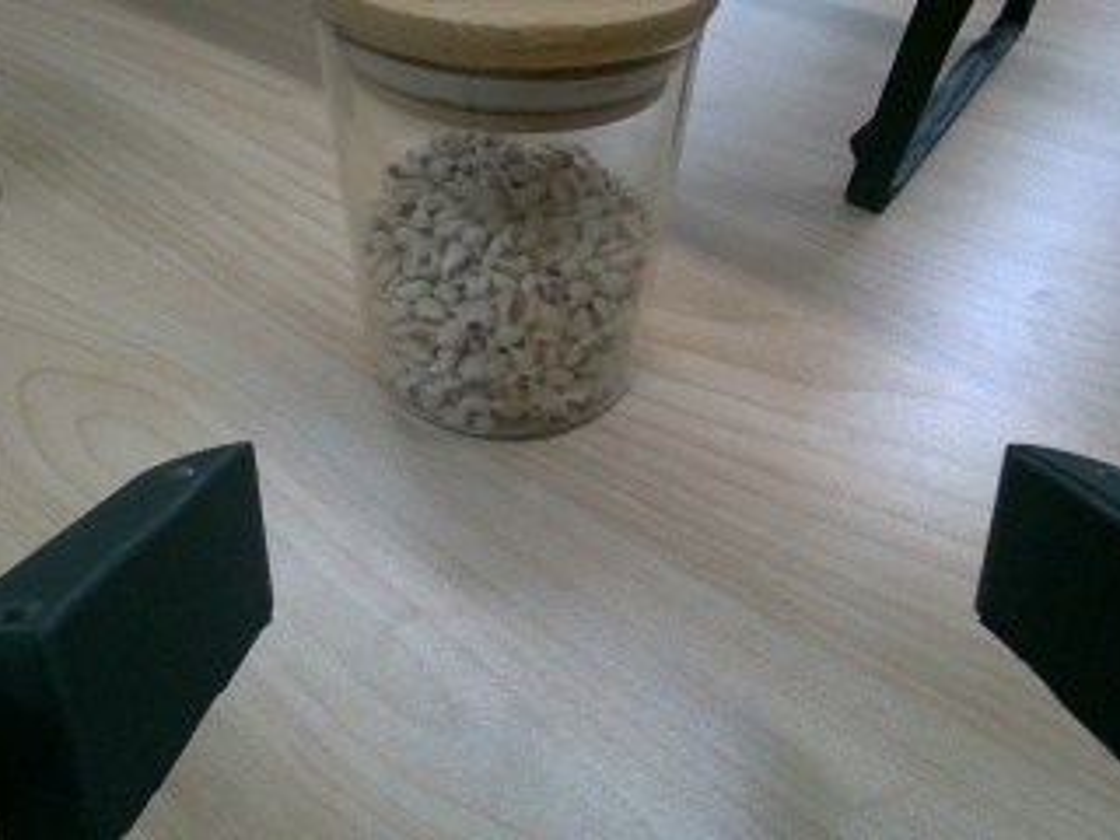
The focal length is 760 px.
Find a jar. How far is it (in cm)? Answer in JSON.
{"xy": [512, 103], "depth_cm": 12.2}
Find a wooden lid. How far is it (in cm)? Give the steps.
Position in the image: (502, 36)
Edge pixels: (348, 36), (691, 36)
Apparent size = 691 − 348 = 343 px
Real size ≈ 5.5 cm
Distance = focal length × real size / apparent size = 760 × 5.5 / 343 = 12.2 cm
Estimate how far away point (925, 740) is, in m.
0.135
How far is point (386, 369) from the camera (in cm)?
17.9
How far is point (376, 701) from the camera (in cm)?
13.4
